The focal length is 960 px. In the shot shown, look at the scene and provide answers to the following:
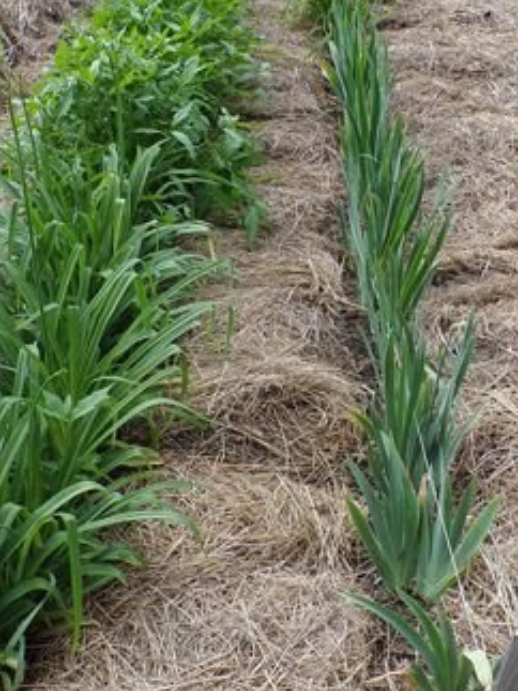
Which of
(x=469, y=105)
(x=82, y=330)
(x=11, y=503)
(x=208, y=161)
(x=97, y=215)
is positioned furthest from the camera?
(x=469, y=105)

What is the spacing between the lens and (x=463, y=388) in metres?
2.62

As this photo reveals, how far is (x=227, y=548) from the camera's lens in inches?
81.8

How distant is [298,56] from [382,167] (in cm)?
239

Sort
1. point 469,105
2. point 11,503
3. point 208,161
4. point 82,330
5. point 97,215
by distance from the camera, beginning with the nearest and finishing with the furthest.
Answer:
point 11,503, point 82,330, point 97,215, point 208,161, point 469,105

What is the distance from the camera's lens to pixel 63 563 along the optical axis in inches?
73.5

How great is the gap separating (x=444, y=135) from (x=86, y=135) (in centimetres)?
166

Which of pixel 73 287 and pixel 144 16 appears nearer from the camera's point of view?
pixel 73 287

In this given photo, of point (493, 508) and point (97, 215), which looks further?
point (97, 215)

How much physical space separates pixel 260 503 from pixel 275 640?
39 centimetres

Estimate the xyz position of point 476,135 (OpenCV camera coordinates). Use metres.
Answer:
(0.91, -0.88, 4.09)

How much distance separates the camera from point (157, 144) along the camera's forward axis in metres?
2.95

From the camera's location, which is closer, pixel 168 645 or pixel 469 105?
pixel 168 645

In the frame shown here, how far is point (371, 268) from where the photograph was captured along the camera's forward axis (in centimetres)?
259

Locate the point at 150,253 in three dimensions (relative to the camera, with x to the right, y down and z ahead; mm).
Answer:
(-324, -275, 2844)

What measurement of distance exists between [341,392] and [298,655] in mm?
845

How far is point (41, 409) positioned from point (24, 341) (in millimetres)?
505

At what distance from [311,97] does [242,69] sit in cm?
34

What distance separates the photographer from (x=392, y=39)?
17.1ft

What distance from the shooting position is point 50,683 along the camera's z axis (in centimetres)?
174

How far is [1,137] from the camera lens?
3505 mm

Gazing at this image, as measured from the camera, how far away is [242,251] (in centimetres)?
325

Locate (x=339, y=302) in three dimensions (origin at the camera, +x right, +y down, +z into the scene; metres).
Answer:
(0.25, -0.13, 3.00)
